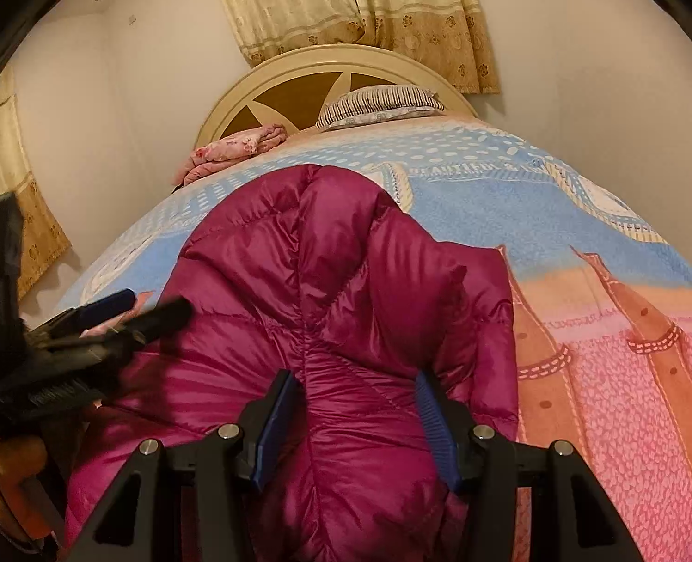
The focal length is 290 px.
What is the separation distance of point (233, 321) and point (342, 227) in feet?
0.254

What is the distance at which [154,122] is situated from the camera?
1582mm

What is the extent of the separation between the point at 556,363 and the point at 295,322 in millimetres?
161

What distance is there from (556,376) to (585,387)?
0.89 inches

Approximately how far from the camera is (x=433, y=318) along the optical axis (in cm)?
11.3

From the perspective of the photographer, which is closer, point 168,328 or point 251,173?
point 168,328

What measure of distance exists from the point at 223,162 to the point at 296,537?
142.4 cm

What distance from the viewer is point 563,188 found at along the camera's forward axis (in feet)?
1.130

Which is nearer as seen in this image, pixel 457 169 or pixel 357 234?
pixel 357 234

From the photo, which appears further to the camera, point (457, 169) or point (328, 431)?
point (457, 169)

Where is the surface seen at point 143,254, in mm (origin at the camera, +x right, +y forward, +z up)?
(-472, 542, 72)

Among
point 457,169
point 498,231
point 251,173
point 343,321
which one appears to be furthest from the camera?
point 251,173

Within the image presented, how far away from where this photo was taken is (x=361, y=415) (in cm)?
11.1

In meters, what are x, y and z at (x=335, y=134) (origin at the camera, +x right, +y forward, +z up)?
(-0.047, 1.121, 0.638)

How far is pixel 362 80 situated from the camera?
1333 millimetres

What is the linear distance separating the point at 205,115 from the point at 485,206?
2000 millimetres

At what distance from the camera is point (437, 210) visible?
34.3 centimetres

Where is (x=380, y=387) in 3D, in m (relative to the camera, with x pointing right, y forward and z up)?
(0.015, 0.119, -0.047)

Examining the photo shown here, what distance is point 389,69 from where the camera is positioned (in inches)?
49.97

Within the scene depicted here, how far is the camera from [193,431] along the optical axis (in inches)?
4.45

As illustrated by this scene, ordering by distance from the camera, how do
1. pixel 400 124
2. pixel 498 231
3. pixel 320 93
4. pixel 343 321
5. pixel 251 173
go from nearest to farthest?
pixel 343 321 < pixel 498 231 < pixel 251 173 < pixel 400 124 < pixel 320 93

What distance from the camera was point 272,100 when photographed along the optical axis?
145.1 cm

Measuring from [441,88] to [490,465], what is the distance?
1742 millimetres
